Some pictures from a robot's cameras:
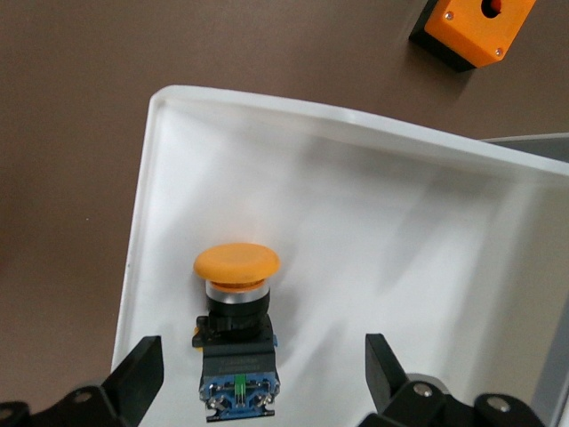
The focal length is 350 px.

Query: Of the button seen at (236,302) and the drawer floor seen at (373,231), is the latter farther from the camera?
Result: Yes
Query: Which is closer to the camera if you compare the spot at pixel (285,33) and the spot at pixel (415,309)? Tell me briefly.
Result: The spot at pixel (415,309) is closer.
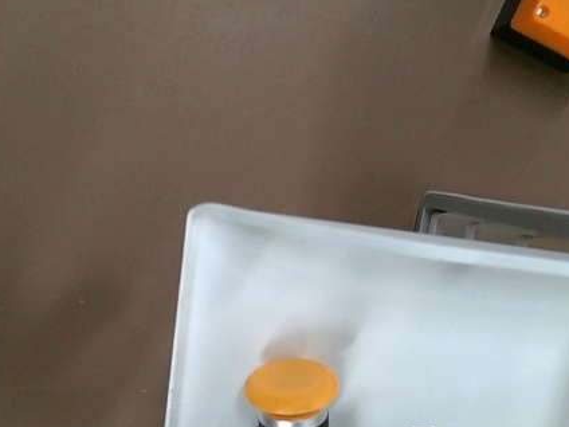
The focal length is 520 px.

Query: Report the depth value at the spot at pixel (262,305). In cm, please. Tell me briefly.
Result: Roughly 21cm.
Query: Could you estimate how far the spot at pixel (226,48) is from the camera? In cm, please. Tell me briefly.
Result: Close to 41cm.
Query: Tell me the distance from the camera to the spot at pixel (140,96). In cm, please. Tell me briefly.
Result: The camera is 41cm from the spot at pixel (140,96).
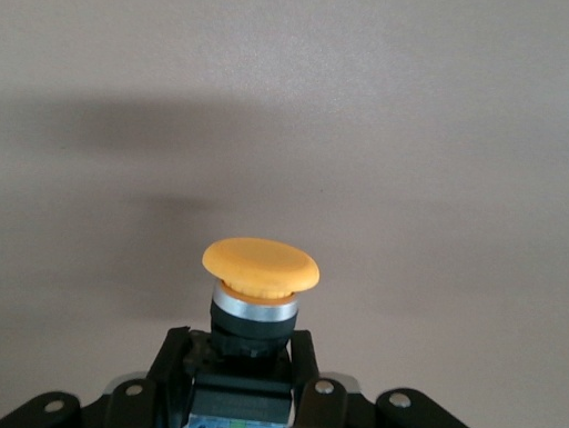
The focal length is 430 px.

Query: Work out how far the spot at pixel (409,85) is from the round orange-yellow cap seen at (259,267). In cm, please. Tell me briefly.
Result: It's about 17cm.
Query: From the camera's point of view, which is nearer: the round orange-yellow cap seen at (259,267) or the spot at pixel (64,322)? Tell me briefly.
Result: The round orange-yellow cap seen at (259,267) sits closer.
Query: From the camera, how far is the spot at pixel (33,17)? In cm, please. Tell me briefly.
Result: Depth: 22cm.
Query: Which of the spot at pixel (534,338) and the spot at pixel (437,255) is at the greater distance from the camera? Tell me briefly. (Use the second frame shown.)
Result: The farther one is the spot at pixel (534,338).
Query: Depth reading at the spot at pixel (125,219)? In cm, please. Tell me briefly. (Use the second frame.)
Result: 42cm from the camera.
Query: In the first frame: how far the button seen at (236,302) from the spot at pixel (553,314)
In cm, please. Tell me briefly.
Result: Roughly 14cm.
